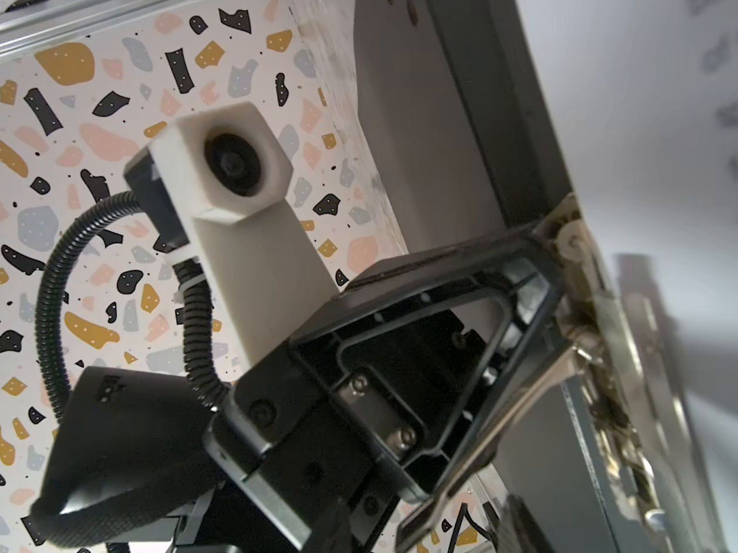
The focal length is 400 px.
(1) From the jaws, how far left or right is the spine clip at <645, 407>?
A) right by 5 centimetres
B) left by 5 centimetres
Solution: A
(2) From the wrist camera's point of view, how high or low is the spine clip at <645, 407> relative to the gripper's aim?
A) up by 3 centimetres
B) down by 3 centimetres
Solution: A
